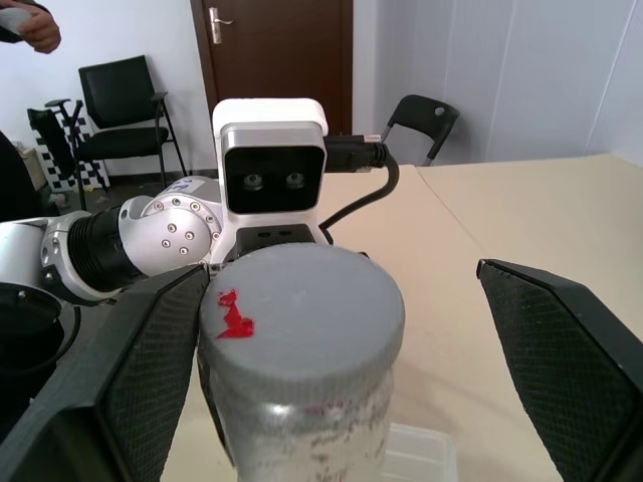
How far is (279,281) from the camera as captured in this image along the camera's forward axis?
0.099 meters

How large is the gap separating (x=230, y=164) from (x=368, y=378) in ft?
0.340

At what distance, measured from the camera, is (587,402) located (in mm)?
65

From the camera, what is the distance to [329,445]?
0.083 m

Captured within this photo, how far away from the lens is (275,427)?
0.080 metres

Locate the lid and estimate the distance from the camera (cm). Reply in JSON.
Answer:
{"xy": [302, 321], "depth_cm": 8.7}

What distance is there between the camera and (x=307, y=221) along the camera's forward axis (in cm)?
18.8

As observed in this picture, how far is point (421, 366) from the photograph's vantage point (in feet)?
1.082

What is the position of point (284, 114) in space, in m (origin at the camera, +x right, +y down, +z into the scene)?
(-0.012, -0.051, 0.163)

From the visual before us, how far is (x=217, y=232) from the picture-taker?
0.256 meters

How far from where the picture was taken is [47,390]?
2.23 inches

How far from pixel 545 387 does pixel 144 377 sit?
7.3 centimetres

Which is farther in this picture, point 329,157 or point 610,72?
point 610,72

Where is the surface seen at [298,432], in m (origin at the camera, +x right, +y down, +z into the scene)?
(-0.003, 0.040, 0.081)

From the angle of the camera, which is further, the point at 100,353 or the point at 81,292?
the point at 81,292

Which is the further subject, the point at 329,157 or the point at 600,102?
the point at 600,102

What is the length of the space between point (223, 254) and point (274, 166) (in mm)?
51
